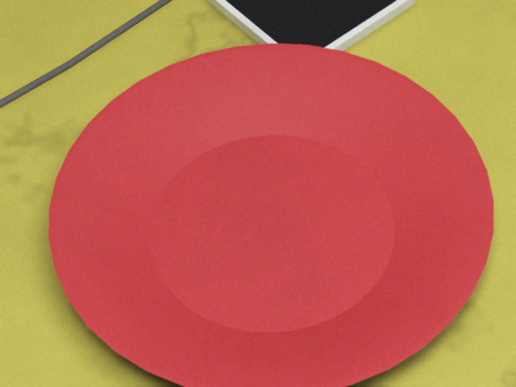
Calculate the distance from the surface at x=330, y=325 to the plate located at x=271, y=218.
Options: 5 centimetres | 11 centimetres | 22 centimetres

5 centimetres

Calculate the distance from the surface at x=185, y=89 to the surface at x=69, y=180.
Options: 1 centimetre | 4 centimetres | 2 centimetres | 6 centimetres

6 centimetres

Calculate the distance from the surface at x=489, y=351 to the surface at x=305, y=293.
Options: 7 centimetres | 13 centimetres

7 centimetres

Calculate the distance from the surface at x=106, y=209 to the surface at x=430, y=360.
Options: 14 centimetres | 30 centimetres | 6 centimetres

14 centimetres

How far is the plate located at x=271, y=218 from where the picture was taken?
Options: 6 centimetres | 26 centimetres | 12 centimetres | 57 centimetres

57 centimetres

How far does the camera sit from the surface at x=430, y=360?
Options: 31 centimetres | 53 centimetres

53 centimetres

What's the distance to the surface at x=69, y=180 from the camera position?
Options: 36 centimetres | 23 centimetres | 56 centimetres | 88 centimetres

56 centimetres

